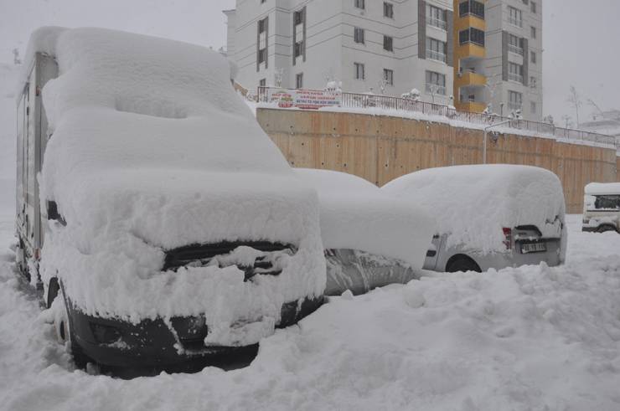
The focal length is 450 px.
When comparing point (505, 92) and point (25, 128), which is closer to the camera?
point (25, 128)

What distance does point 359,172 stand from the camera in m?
22.2

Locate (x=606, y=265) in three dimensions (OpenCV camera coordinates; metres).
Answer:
(3.41, 0.70, 5.24)

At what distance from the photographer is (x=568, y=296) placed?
3754mm

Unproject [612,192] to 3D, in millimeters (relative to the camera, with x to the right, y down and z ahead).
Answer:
(10366, -460, 15609)

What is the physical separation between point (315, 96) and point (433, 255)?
54.9ft

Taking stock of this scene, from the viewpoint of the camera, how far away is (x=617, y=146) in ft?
123

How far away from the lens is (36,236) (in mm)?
4246

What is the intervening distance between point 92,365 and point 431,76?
34.1 m

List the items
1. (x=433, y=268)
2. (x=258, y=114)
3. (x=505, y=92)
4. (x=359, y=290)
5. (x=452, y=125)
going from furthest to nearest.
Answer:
1. (x=505, y=92)
2. (x=452, y=125)
3. (x=258, y=114)
4. (x=433, y=268)
5. (x=359, y=290)

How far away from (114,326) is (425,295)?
2.34 metres

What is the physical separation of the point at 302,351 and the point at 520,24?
46.3m

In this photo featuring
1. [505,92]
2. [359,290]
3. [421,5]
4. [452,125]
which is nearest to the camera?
[359,290]

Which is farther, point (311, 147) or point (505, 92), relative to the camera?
point (505, 92)

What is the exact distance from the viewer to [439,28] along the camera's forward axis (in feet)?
112

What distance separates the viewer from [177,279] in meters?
2.56

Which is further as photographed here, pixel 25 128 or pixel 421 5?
pixel 421 5

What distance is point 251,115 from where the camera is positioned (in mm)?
4316

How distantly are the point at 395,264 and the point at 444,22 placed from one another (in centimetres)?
3507

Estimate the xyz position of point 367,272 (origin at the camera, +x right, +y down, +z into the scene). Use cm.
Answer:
(50, 59, 399)

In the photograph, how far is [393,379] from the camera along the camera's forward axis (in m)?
2.60

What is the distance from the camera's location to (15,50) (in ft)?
242

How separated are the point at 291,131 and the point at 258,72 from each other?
54.7 feet
